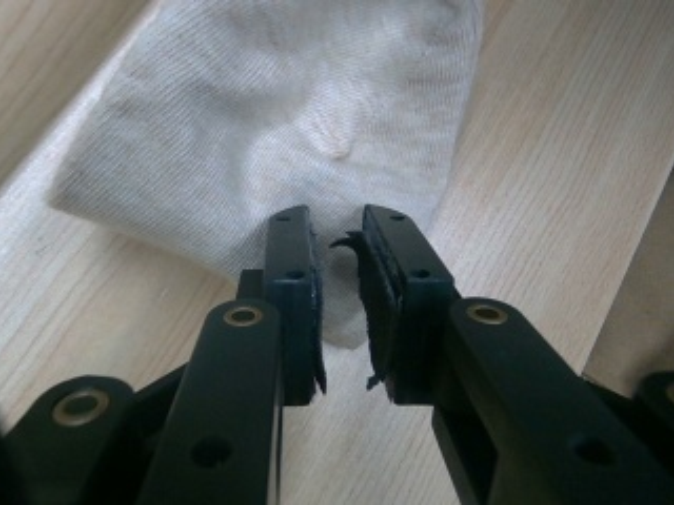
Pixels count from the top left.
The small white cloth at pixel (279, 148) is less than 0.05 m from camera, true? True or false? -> false
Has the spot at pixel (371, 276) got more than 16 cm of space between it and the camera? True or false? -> false
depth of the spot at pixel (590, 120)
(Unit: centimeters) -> 16.3 cm
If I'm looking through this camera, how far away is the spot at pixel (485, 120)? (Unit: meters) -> 0.150 m
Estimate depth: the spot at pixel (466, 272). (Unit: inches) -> 5.6 in
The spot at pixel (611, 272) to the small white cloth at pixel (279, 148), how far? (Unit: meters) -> 0.122 m
